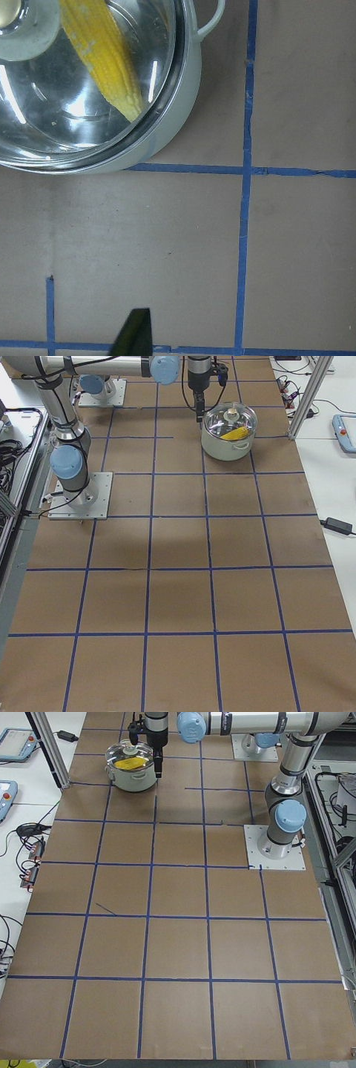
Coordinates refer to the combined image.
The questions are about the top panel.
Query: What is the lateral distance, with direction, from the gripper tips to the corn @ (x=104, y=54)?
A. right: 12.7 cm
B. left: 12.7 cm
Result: B
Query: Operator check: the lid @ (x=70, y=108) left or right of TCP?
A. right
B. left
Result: B
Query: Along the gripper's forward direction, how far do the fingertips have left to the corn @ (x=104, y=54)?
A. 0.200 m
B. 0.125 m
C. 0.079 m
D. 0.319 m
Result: A
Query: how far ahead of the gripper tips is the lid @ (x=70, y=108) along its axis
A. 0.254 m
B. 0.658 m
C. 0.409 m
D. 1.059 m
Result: A
